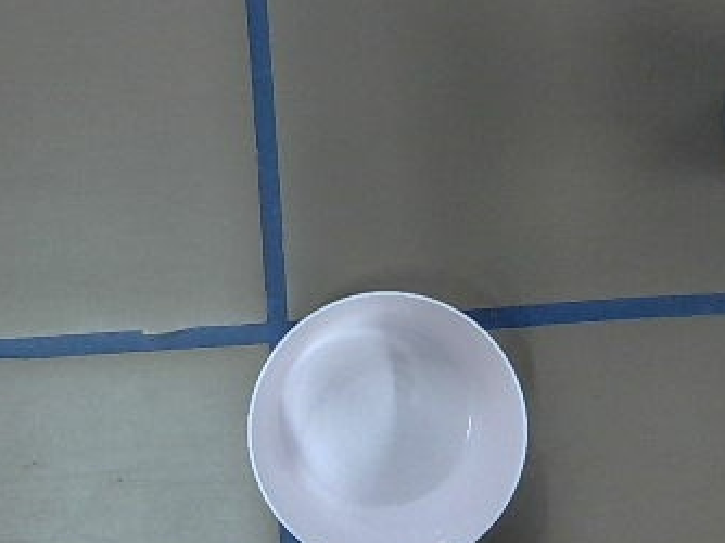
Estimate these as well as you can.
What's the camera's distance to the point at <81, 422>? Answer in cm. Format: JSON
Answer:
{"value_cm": 47.0}
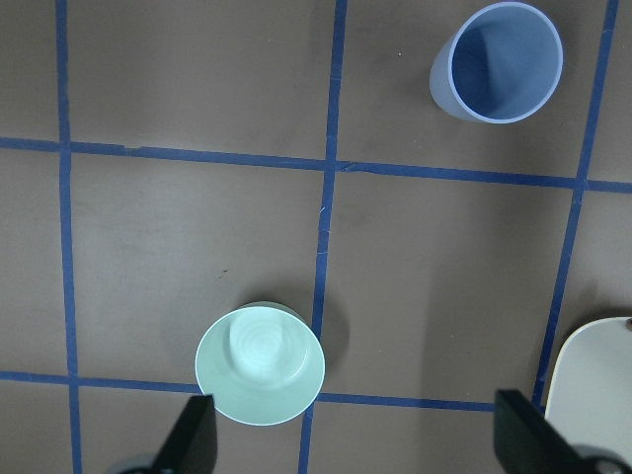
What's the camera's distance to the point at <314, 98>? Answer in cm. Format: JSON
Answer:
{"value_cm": 41.6}
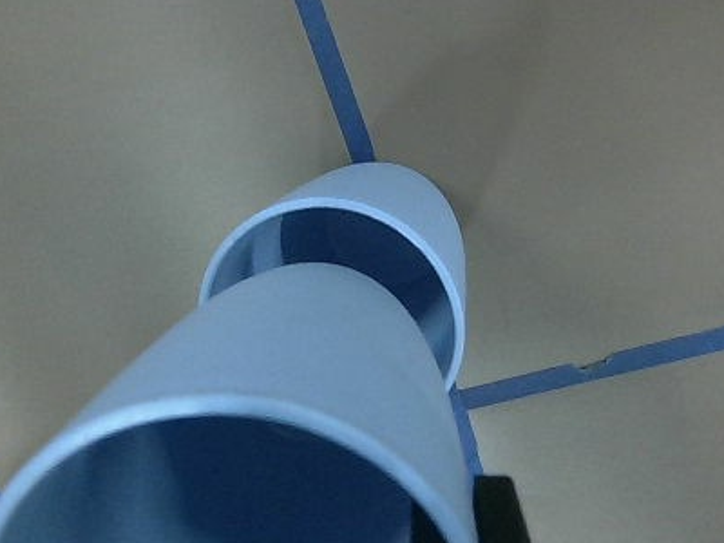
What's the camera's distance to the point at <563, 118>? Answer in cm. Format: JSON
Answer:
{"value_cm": 31.4}
